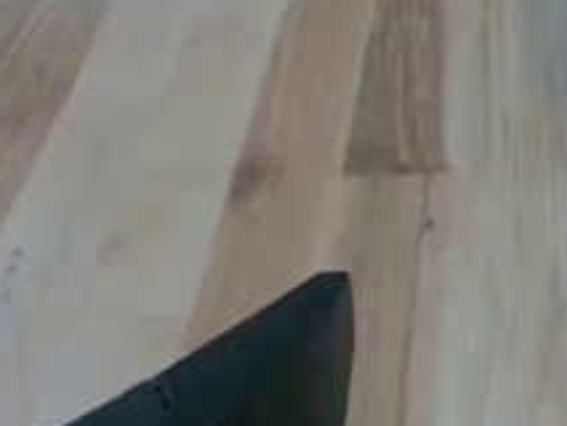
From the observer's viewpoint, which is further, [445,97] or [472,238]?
[445,97]

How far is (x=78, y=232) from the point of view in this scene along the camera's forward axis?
345 mm

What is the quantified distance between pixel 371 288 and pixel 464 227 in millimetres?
38

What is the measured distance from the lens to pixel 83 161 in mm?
371

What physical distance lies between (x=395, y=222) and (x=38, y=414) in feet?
0.421

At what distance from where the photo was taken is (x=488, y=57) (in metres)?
0.345

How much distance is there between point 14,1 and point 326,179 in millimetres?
218

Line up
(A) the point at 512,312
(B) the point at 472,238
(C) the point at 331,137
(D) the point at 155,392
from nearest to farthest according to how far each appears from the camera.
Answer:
1. (D) the point at 155,392
2. (A) the point at 512,312
3. (B) the point at 472,238
4. (C) the point at 331,137

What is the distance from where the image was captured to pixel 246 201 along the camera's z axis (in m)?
0.332

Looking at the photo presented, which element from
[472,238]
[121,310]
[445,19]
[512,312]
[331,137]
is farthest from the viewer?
[445,19]

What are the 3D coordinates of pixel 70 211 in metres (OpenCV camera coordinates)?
(-0.078, -0.001, 0.354)

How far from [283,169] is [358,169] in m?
0.029

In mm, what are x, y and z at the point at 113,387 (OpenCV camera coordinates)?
(-52, 55, 298)

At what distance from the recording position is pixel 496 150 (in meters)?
0.312

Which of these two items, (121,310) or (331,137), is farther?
(331,137)

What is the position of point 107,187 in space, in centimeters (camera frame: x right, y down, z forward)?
(-6.5, -1.0, 35.7)

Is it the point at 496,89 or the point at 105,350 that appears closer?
the point at 105,350

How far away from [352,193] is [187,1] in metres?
0.156

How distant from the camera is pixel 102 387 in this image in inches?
11.77

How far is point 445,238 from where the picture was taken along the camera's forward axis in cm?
29.5

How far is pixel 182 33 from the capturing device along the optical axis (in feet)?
1.343

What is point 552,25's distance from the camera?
346 mm

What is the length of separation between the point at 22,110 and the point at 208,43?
8.3cm
